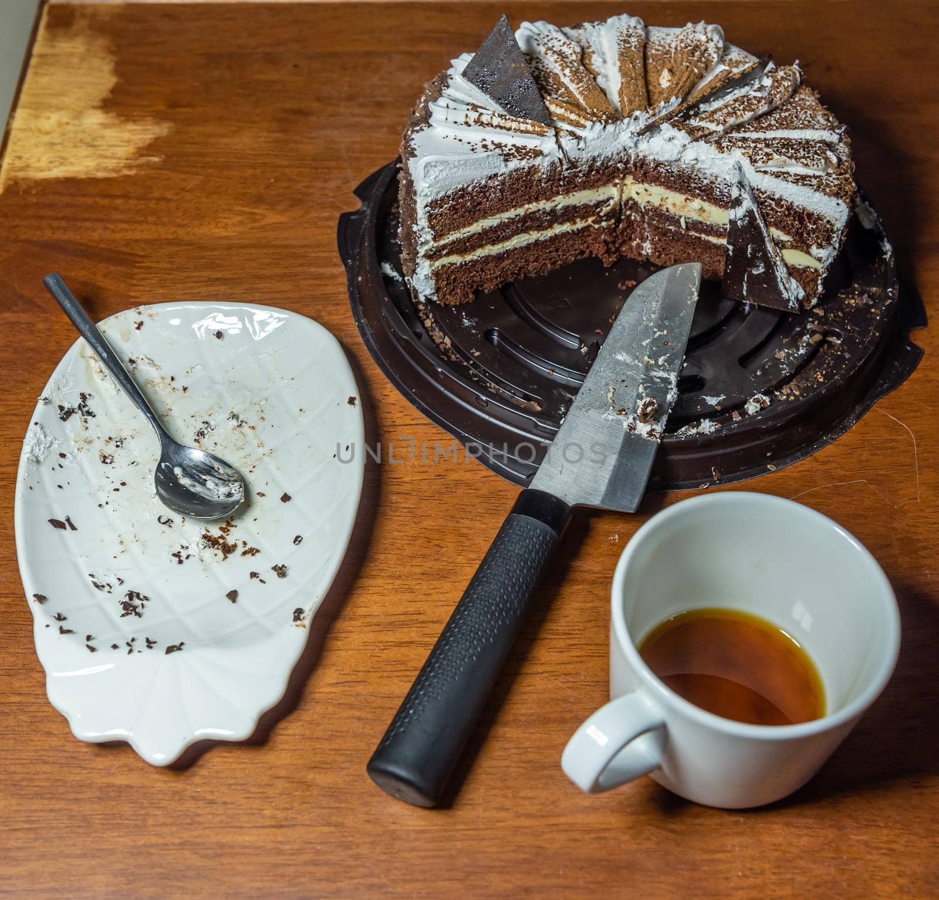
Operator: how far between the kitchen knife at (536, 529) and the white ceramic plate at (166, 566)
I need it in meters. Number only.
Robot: 0.154
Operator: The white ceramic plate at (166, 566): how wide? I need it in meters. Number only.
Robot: 0.136
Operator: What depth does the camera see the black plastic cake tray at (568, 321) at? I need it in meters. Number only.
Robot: 0.630
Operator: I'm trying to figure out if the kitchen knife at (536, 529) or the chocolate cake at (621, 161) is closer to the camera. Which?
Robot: kitchen knife
